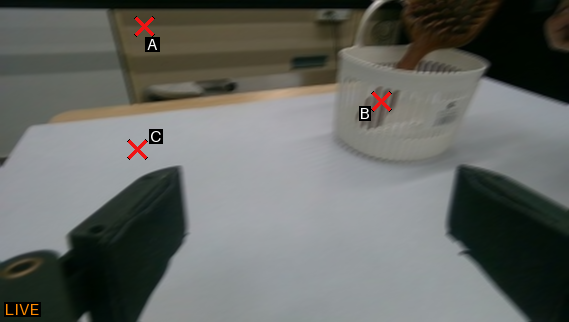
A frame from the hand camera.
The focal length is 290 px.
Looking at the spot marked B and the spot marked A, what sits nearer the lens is the spot marked B.
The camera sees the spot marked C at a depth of 32.0 cm.
